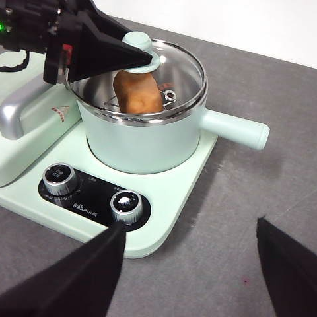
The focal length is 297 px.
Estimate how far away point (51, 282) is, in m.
0.076
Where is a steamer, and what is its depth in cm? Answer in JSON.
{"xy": [146, 141], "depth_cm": 33.4}
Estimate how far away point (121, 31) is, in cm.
34.9
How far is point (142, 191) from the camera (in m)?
0.358
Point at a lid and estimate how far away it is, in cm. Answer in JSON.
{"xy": [178, 72], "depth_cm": 39.4}
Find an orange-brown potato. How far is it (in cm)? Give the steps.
Location: (138, 93)
Opposite edges: (115, 93), (159, 90)
Span in pixels = √((159 − 115)² + (93 − 90)²) = 44 px
True span ≈ 5.6 cm
Distance from the camera = focal length × true span / span in pixels = 297 × 5.6 / 44 = 37.8 cm
